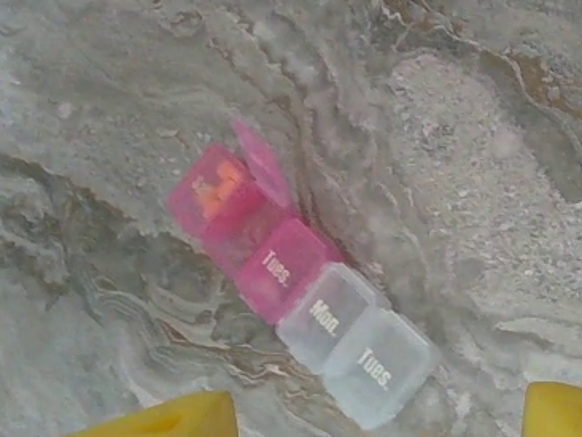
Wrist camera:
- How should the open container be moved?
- Keep it level and move it gently so the contents don't spill out of the open compartment.
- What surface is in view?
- A grey, stone-like surface with swirling marbled veins.
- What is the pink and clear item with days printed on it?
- A pill organizer
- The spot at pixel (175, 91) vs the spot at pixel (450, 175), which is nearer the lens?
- Of the spot at pixel (175, 91) and the spot at pixel (450, 175), the lower depth value goes to the spot at pixel (450, 175).
